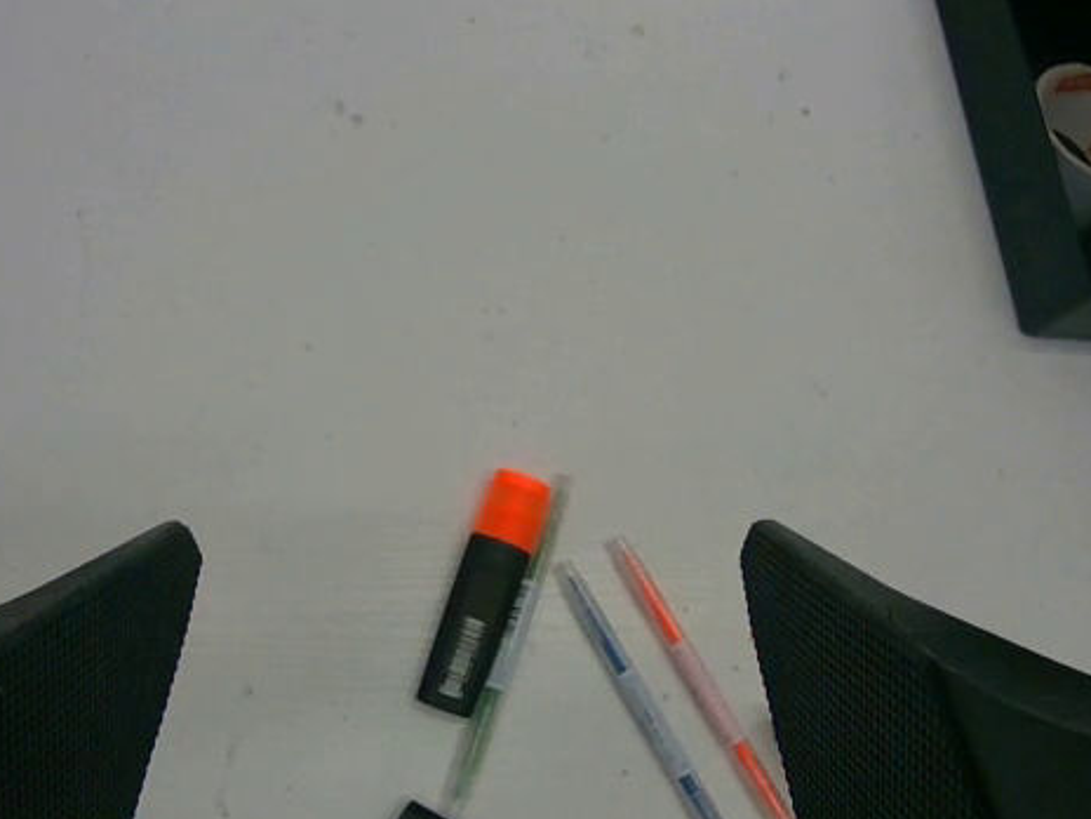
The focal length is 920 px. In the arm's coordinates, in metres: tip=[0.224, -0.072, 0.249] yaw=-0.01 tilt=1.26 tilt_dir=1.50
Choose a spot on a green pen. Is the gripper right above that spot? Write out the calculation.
Green pen: at (480, 726)
Going straight down, the gripper lands at: (380, 736)
Error right in the image ~ 0.040 m
Error up in the image ~ 0.004 m
Image right, in the arm's axes = (cos(yaw), sin(yaw)) = (cos(-0.01), sin(-0.01)) = (1.000, -0.010)
Image up, in the arm's axes = (-sin(yaw), cos(yaw)) = (0.010, 1.000)
Move = error right * image right + error up * image up = 0.040 * (1.000, -0.010) + 0.004 * (0.010, 1.000) = (0.040, 0.004) m
New position = tip + move = (0.224, -0.072) + (0.040, 0.004) = (0.264, -0.068) m
Length of the move = sqrt(0.040**2 + 0.004**2) = 0.040 m
Lined up (within 0.02 m)? 0.040 >= 0.02, so no
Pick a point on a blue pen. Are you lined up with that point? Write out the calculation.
Blue pen: at (643, 707)
Going straight down, the gripper lands at: (380, 736)
Error right in the image ~ 0.108 m
Error up in the image ~ 0.012 m
Image right, in the arm's axes = (cos(yaw), sin(yaw)) = (cos(-0.01), sin(-0.01)) = (1.000, -0.010)
Image up, in the arm's axes = (-sin(yaw), cos(yaw)) = (0.010, 1.000)
Move = error right * image right + error up * image up = 0.108 * (1.000, -0.010) + 0.012 * (0.010, 1.000) = (0.108, 0.011) m
New position = tip + move = (0.224, -0.072) + (0.108, 0.011) = (0.332, -0.061) m
Length of the move = sqrt(0.108**2 + 0.011**2) = 0.109 m
Lined up (within 0.02 m)? 0.109 >= 0.02, so no
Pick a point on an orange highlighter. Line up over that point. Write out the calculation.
Orange highlighter: at (720, 718)
Going straight down, the gripper lands at: (380, 736)
Error right in the image ~ 0.144 m
Error up in the image ~ 0.008 m
Image right, in the arm's axes = (cos(yaw), sin(yaw)) = (cos(-0.01), sin(-0.01)) = (1.000, -0.010)
Image up, in the arm's axes = (-sin(yaw), cos(yaw)) = (0.010, 1.000)
Move = error right * image right + error up * image up = 0.144 * (1.000, -0.010) + 0.008 * (0.010, 1.000) = (0.144, 0.007) m
New position = tip + move = (0.224, -0.072) + (0.144, 0.007) = (0.368, -0.065) m
Length of the move = sqrt(0.144**2 + 0.007**2) = 0.144 m
Already lined up (within 0.02 m)? 0.144 >= 0.02, so no
